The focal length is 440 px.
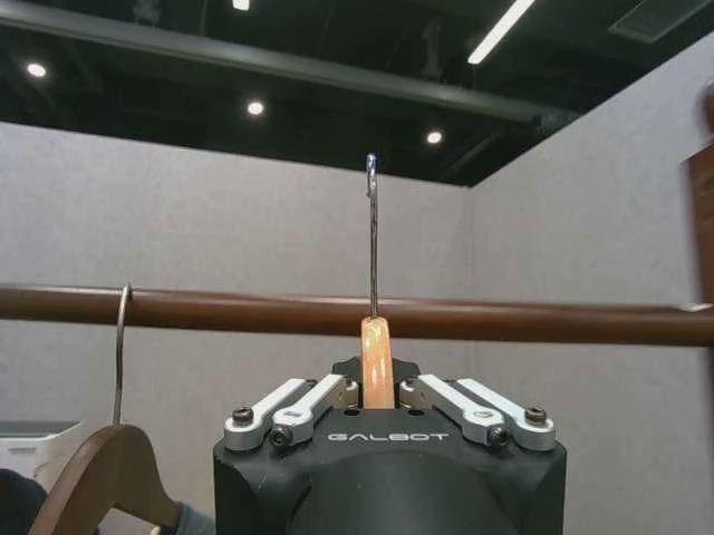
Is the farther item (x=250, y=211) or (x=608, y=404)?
(x=250, y=211)

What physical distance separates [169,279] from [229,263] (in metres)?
0.238

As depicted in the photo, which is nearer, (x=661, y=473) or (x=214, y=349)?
(x=661, y=473)

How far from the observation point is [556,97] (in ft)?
11.805

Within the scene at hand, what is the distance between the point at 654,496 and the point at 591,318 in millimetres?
1150

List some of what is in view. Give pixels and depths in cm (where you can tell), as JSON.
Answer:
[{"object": "rail", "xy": [536, 323], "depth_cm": 25.4}, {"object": "metal hook", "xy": [374, 234]}]

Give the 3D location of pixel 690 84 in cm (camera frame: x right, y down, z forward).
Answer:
(84.6, -46.6, 108.6)

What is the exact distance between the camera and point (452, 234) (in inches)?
81.94

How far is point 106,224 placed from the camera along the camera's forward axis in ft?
5.428

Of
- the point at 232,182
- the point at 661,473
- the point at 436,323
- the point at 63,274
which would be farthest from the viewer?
the point at 232,182

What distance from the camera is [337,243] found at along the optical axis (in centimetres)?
191.0

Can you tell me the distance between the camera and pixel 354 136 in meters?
3.668

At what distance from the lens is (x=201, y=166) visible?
5.864 feet

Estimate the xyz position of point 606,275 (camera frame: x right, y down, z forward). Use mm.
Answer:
(751, 19, 1284)

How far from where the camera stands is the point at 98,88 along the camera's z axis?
11.665 ft

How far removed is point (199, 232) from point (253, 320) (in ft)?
5.272

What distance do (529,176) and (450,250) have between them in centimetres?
51.0

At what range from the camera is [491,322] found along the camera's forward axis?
0.254 m
